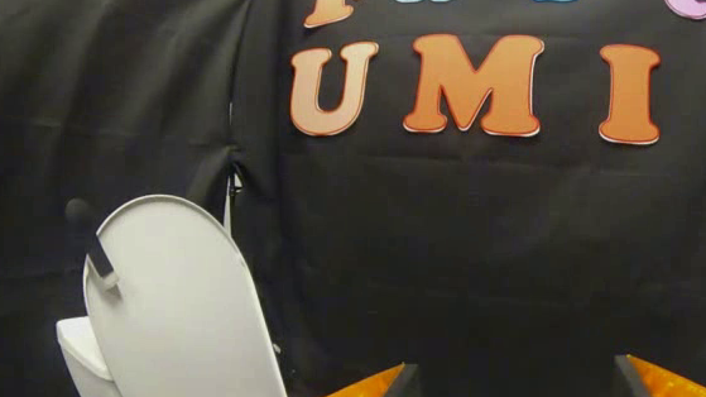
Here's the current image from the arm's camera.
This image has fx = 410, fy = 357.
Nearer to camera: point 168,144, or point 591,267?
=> point 591,267
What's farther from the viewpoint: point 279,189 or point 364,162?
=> point 279,189
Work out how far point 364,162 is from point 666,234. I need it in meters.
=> 0.89 m
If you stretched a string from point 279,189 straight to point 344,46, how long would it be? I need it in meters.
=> 0.60 m
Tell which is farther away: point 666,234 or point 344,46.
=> point 344,46
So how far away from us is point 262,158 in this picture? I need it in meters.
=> 1.49 m
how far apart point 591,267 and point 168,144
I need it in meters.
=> 1.36 m
